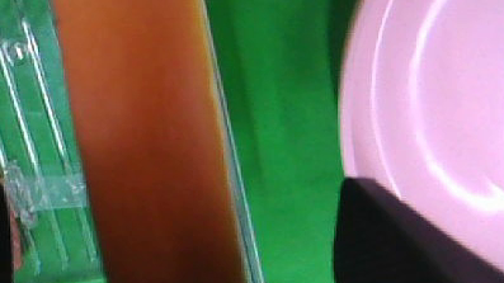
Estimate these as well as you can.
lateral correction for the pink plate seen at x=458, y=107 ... Right by 9.9 cm.
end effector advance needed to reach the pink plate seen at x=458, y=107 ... 9.0 cm.
